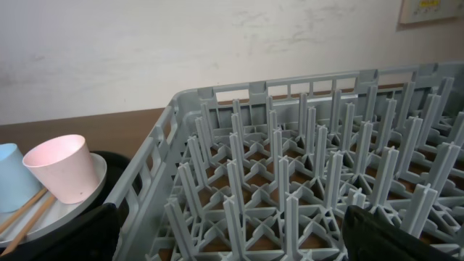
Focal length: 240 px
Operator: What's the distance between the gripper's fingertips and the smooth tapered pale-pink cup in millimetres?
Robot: 358
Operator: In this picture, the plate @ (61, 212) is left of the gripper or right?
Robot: left
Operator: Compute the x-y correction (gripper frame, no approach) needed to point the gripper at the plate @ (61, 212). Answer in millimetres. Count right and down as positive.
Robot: -247, 181
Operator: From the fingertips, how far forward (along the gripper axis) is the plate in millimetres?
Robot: 185
